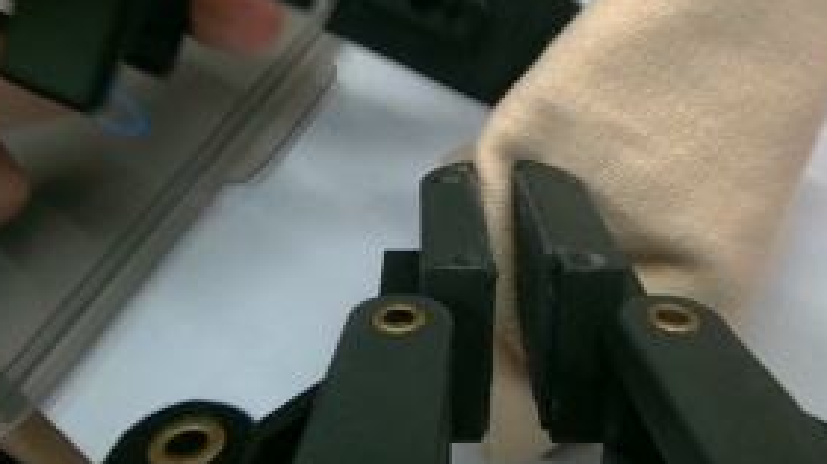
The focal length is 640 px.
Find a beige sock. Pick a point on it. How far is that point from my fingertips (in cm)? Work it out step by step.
Where the fingertips would meet: at (494, 231), depth ~ 11.2 cm
Beige sock: at (668, 101), depth ~ 9.1 cm
Forward = object depth - fingertip depth = 9.1 - 11.2 = -2.1 cm
Right of the fingertips ~ 2.3 cm
Down from the fingertips ~ -2.0 cm
Distance = sqrt(forward**2 + right**2 + down**2) = sqrt((-2.1)**2 + 2.3**2 + (-2.0)**2) = 3.7 cm
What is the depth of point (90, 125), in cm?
18.4
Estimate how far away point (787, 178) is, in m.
0.095
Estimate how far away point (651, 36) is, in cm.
8.9
